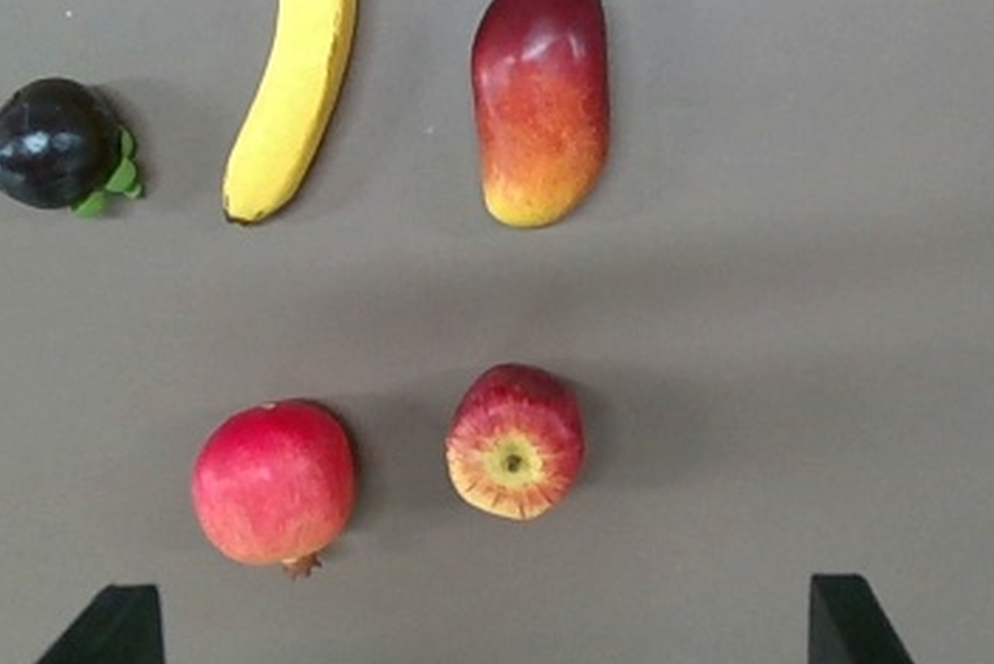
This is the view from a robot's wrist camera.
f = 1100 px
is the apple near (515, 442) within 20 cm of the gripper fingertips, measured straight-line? No.
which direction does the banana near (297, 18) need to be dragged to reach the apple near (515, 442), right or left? Right.
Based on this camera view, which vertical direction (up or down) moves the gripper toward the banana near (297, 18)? Up.
